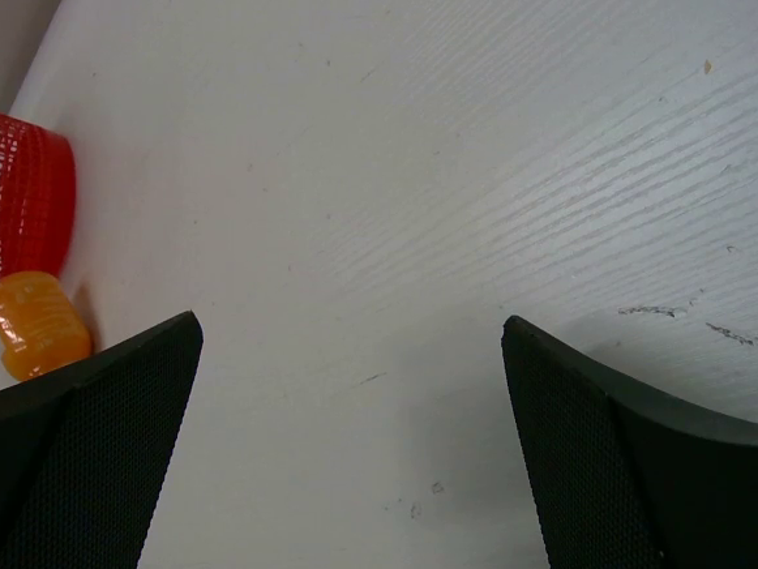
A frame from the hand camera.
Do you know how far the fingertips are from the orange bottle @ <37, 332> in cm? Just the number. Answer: 35.3
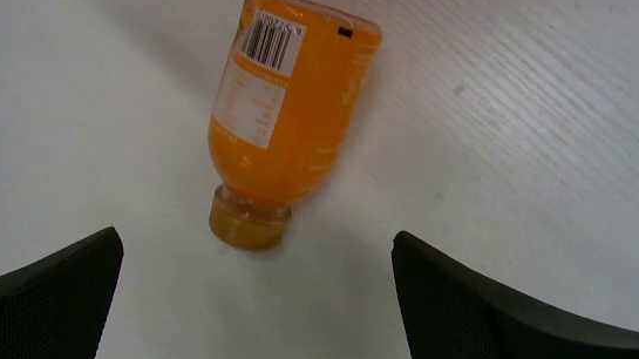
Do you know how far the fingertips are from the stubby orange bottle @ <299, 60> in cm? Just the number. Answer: 7.1
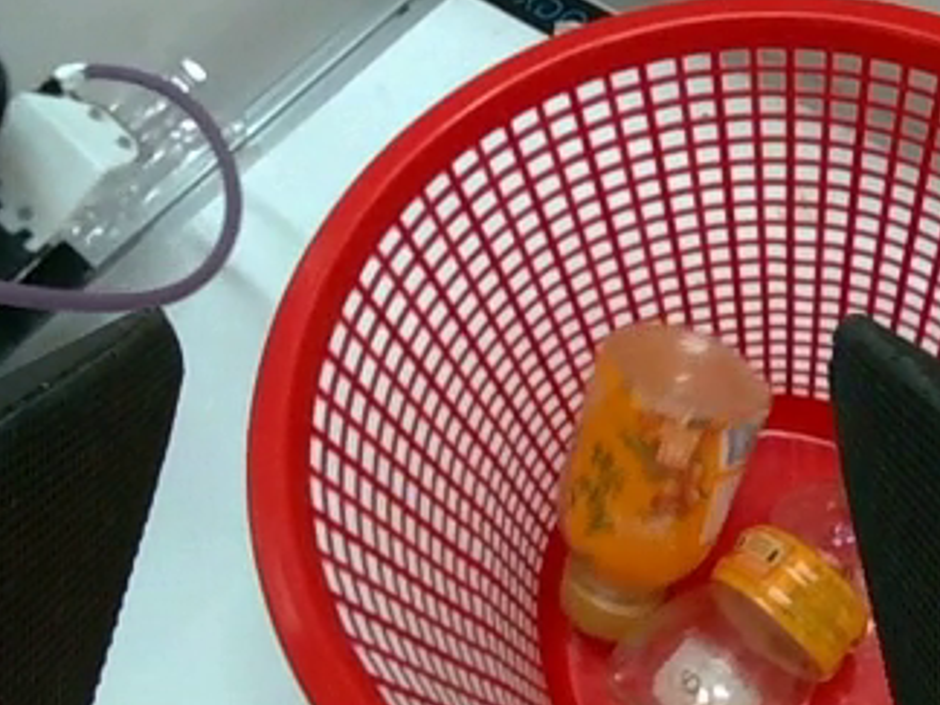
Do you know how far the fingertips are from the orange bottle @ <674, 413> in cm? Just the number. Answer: 23.5
